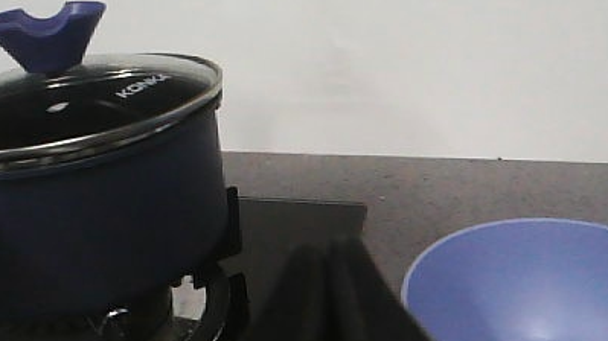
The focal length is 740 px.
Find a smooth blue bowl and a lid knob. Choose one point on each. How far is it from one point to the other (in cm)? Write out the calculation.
Smooth blue bowl: pixel (605, 340), depth ≈ 40.0 cm
Lid knob: pixel (46, 46), depth ≈ 38.1 cm
Gap across the image ≈ 33.0 cm
Depth gap = 40.0 - 38.1 = 1.9 cm
Total distance = sqrt(gap across the image^2 + depth gap^2) = sqrt(33.0^2 + 1.9^2) = 33.1 cm
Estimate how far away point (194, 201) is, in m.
0.39
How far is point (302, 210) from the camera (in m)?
0.58
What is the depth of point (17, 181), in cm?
32.7
